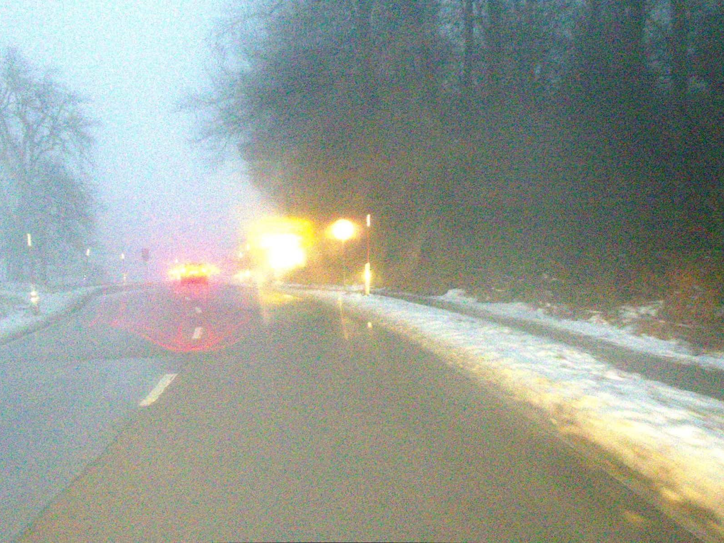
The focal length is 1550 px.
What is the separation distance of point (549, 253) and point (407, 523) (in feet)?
118

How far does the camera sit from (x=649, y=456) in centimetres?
1082

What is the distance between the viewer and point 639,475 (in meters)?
10.5

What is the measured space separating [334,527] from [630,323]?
21353 mm

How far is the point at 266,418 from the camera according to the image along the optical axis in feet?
47.6

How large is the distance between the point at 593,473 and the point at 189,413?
5.13 m

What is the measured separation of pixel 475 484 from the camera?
10.1 meters

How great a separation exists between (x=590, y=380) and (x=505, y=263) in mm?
28907

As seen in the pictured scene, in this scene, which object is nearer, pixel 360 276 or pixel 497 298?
pixel 497 298

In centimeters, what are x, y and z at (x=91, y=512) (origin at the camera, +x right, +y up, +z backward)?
(-161, -143, -924)

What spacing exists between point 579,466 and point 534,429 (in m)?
2.05

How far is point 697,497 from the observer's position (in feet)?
30.5

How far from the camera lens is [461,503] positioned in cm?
940

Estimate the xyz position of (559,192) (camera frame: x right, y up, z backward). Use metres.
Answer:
(5.08, 2.03, -40.01)

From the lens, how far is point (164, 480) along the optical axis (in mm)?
10392

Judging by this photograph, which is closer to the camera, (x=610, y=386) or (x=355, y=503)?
(x=355, y=503)

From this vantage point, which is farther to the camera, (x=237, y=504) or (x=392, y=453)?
(x=392, y=453)

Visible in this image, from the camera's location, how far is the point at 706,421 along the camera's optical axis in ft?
41.8

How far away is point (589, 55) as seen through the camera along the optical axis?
1636 inches

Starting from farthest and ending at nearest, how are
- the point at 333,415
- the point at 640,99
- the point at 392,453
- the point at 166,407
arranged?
the point at 640,99 > the point at 166,407 > the point at 333,415 > the point at 392,453

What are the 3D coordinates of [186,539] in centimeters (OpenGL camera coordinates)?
(-94, -143, -833)

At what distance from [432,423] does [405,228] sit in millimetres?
34303

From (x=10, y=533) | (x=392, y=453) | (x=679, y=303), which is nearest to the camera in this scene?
(x=10, y=533)
